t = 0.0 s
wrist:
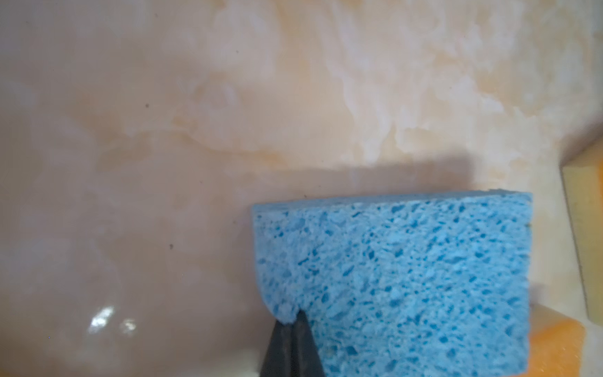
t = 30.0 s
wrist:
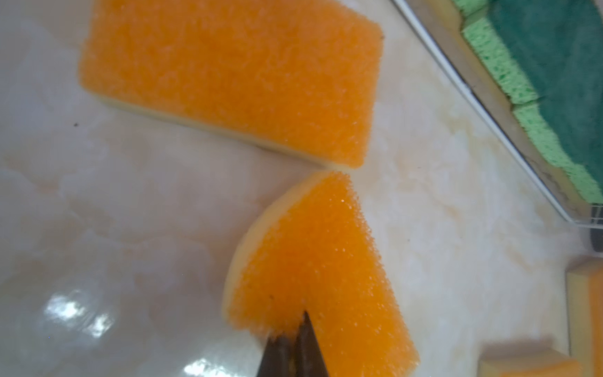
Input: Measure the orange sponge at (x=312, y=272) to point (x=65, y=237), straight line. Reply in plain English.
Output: I get 94 mm.
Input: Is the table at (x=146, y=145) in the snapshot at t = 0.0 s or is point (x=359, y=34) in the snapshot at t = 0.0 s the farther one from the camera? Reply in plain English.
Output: Point (x=359, y=34) in the snapshot at t = 0.0 s is the more distant one.
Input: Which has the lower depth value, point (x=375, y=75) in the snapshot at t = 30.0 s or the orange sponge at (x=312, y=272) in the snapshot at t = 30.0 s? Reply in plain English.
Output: Looks like the orange sponge at (x=312, y=272) in the snapshot at t = 30.0 s.
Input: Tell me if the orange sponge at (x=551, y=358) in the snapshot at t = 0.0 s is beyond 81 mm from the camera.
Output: Yes
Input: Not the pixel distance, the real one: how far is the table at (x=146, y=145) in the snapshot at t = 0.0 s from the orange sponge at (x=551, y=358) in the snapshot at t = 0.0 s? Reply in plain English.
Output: About 214 mm, straight-line.
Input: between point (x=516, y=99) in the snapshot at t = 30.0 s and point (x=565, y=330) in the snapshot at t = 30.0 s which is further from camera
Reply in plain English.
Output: It's point (x=565, y=330) in the snapshot at t = 30.0 s.
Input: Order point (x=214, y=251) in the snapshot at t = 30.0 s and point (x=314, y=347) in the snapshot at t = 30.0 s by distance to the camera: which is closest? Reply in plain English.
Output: Point (x=314, y=347) in the snapshot at t = 30.0 s is nearer.
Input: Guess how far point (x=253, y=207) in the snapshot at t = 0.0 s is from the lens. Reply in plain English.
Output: About 87 mm.
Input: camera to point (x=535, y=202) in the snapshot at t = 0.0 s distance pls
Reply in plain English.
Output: It's roughly 146 mm from the lens.
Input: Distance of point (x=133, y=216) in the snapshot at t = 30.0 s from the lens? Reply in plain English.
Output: It's 92 mm away.
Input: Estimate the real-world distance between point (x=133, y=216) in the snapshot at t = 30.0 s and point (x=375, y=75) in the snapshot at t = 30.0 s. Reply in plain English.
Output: Roughly 127 mm in a straight line.
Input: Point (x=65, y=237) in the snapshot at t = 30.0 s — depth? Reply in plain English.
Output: I'd estimate 83 mm.
